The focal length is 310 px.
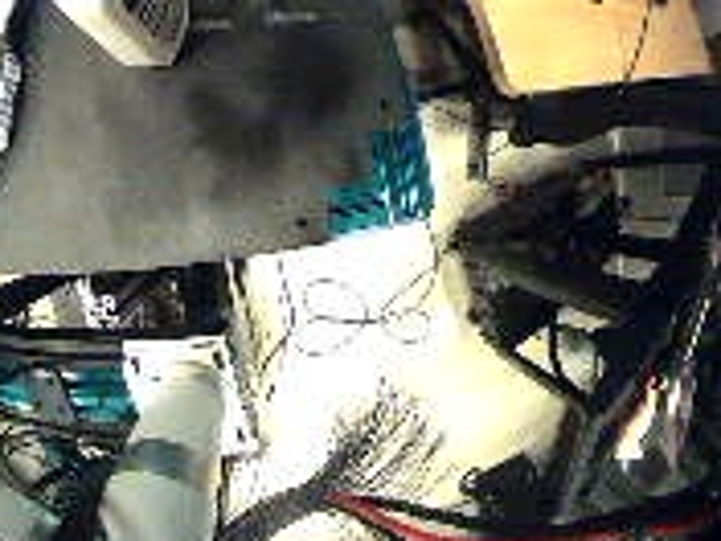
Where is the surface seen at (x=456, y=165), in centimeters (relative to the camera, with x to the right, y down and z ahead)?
(41.1, -40.2, 122.9)

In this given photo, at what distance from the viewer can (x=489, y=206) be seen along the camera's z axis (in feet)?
4.351

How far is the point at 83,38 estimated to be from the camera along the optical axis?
5.94 inches

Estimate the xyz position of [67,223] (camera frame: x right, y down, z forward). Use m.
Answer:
(-0.263, -0.020, 0.202)

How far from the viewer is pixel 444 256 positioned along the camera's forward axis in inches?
52.55

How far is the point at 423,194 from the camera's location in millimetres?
303

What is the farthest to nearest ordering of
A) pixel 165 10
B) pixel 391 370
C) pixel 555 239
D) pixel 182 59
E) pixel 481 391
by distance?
pixel 481 391 → pixel 391 370 → pixel 555 239 → pixel 182 59 → pixel 165 10

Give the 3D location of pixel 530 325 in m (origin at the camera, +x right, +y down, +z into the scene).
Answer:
(0.674, 0.256, 1.228)

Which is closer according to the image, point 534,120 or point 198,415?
point 198,415

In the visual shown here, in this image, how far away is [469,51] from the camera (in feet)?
3.077

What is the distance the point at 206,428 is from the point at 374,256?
99.7cm

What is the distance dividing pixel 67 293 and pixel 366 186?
33.65 inches

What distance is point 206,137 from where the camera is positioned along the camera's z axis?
21.9 centimetres

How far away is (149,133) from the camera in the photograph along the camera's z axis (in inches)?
7.96

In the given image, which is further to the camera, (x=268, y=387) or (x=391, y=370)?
(x=391, y=370)

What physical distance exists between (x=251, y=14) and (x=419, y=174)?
0.224 metres

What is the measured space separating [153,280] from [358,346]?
937mm

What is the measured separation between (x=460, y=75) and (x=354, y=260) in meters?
0.874

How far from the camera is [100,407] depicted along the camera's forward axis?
0.338 meters

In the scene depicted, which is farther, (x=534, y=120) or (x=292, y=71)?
(x=534, y=120)

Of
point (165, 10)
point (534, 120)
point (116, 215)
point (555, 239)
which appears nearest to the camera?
point (165, 10)

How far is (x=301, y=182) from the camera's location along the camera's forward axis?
25.4 centimetres

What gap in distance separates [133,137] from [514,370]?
1918 millimetres
